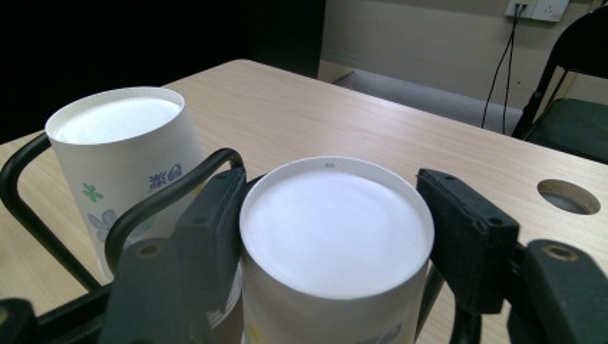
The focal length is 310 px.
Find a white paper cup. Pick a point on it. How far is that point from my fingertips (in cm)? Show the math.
Where the fingertips would meet: at (328, 189), depth ≈ 11.2 cm
White paper cup: at (339, 232), depth ≈ 8.2 cm
Ahead = object depth − fingertip depth = 8.2 − 11.2 = -3.0 cm
Right of the fingertips ≈ 0.1 cm
Down from the fingertips ≈ 1.0 cm
Distance = √(ahead² + right² + down²) = √((-3.0)² + 0.1² + 1.0²) = 3.2 cm
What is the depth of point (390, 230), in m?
0.083
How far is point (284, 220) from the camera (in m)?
0.086
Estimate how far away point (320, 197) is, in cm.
9.3
